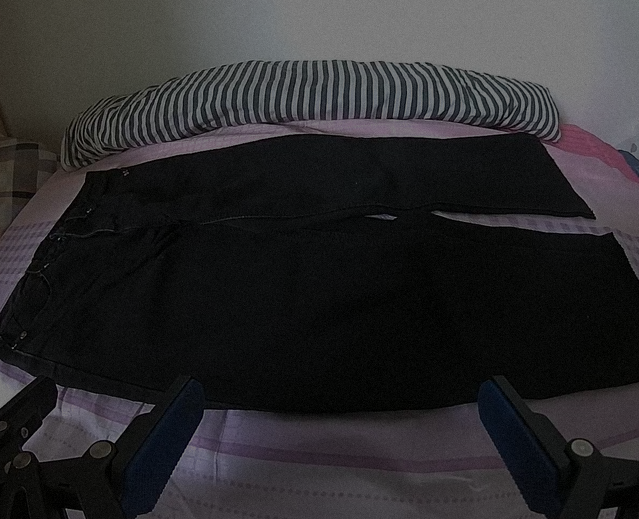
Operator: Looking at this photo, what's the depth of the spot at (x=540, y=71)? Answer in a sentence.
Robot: In this image, the depth of the spot at (x=540, y=71) is roughly 0.525 meters.
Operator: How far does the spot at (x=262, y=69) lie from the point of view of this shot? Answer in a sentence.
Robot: From the viewpoint of this photo, the spot at (x=262, y=69) is 0.509 meters away.
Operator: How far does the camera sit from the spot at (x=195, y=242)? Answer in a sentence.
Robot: Looking through the camera, the spot at (x=195, y=242) is about 0.323 meters away.
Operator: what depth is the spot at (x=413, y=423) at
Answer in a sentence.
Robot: Relative to the camera, the spot at (x=413, y=423) sits at a depth of 0.188 meters.
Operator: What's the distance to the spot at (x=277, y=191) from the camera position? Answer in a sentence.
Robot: The spot at (x=277, y=191) has a depth from the camera of 0.369 meters.
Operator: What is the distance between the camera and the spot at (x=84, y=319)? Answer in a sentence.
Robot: The spot at (x=84, y=319) lies at roughly 0.260 meters from the camera.
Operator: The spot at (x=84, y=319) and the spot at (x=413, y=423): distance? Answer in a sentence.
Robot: The 3D distance between the spot at (x=84, y=319) and the spot at (x=413, y=423) comes to 0.307 meters.
